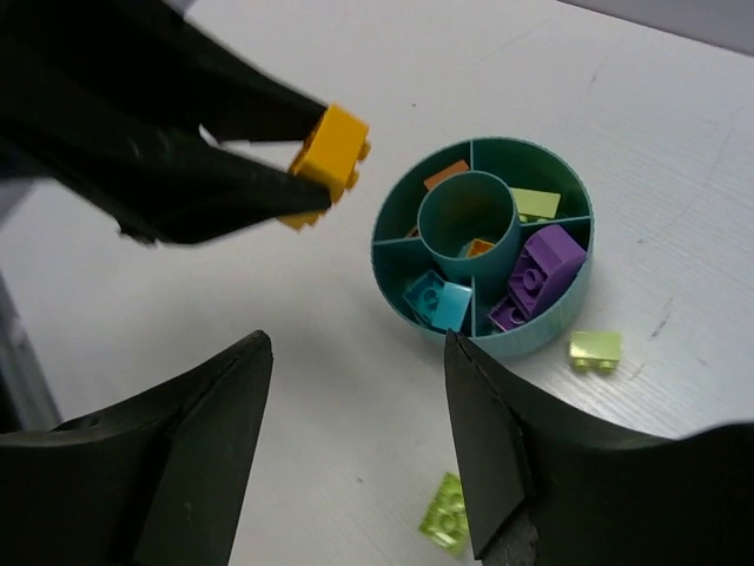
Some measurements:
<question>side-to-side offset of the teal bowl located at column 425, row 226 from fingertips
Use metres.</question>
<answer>Right 0.037 m.</answer>
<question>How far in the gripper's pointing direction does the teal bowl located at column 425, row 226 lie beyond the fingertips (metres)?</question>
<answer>0.144 m.</answer>
